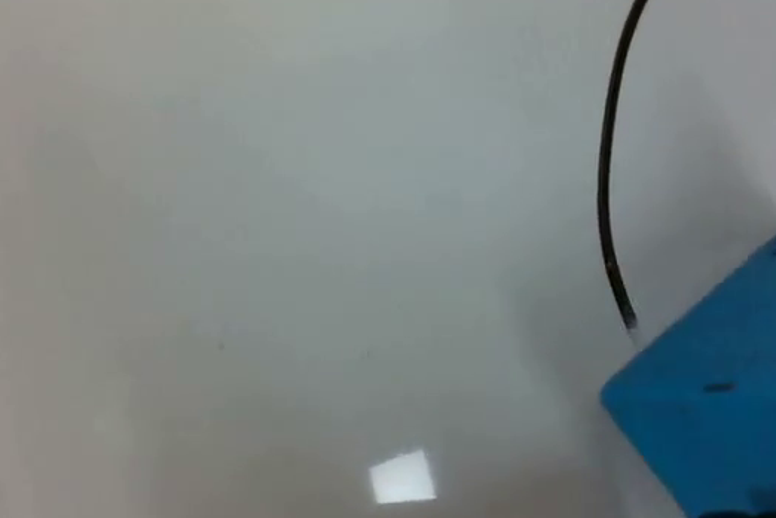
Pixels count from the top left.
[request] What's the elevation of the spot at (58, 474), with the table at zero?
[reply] 0 mm
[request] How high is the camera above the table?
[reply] 137 mm
